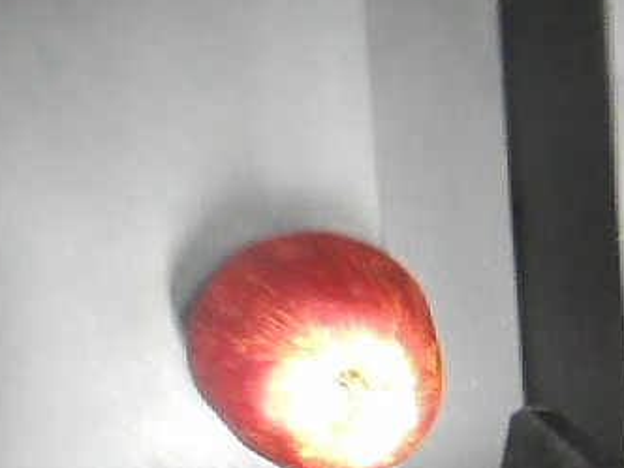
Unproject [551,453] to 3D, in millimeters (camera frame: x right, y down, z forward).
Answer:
(27, 25, 109)

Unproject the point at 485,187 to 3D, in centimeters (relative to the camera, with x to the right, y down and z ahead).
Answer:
(5.8, -1.6, 32.4)

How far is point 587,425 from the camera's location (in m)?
0.294

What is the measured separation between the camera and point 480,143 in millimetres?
322

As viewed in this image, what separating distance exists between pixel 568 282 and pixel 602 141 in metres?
0.048

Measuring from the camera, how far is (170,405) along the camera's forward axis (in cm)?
31.3

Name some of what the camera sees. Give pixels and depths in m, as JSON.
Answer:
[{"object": "desk", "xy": [83, 102], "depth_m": 0.297}]

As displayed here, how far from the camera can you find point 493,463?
340mm

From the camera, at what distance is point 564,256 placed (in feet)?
0.974

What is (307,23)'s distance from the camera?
309 mm

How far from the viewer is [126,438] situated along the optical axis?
312 mm

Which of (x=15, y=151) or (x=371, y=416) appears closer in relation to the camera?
(x=371, y=416)

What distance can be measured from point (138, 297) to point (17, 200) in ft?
0.167

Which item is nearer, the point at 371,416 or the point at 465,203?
the point at 371,416

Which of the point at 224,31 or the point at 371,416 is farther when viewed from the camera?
the point at 224,31

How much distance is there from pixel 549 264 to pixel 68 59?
0.544ft

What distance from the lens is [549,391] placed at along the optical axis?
0.315m

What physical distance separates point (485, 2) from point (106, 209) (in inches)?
5.60
